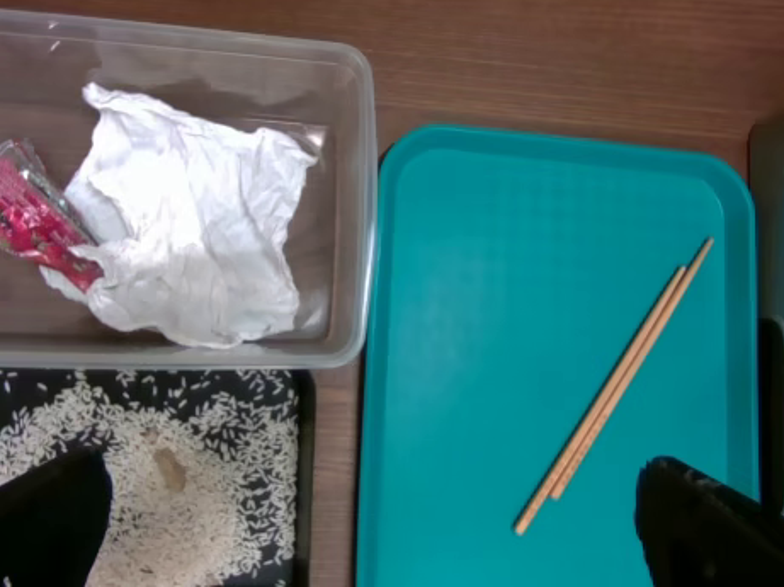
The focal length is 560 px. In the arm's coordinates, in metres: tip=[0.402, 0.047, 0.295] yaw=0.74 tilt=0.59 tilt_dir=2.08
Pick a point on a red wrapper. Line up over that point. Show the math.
Red wrapper: pixel (9, 201)
Going straight down, the gripper lands at: (310, 380)
Offset right in the image ≈ -0.191 m
Offset up in the image ≈ 0.111 m
Image right, in the arm's axes = (cos(yaw), sin(yaw)) = (cos(0.74), sin(0.74)) = (0.738, 0.674)
Image up, in the arm's axes = (-sin(yaw), cos(yaw)) = (-0.674, 0.738)
Move = offset right * image right + offset up * image up = -0.191 * (0.738, 0.674) + 0.111 * (-0.674, 0.738) = (-0.216, -0.047) m
New position = tip + move = (0.402, 0.047) + (-0.216, -0.047) = (0.186, 0.000) m
Distance to move = sqrt((-0.216)^2 + (-0.047)^2) = 0.221 m
Lined up already (within 0.02 m)? 0.221 >= 0.02, so no
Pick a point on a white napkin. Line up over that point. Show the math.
White napkin: pixel (182, 193)
Going straight down, the gripper lands at: (310, 380)
Offset right in the image ≈ -0.089 m
Offset up in the image ≈ 0.126 m
Image right, in the arm's axes = (cos(yaw), sin(yaw)) = (cos(0.74), sin(0.74)) = (0.738, 0.674)
Image up, in the arm's axes = (-sin(yaw), cos(yaw)) = (-0.674, 0.738)
Move = offset right * image right + offset up * image up = -0.089 * (0.738, 0.674) + 0.126 * (-0.674, 0.738) = (-0.151, 0.033) m
New position = tip + move = (0.402, 0.047) + (-0.151, 0.033) = (0.251, 0.080) m
Distance to move = sqrt((-0.151)^2 + 0.033^2) = 0.155 m
Lined up already (within 0.02 m)? 0.155 >= 0.02, so no
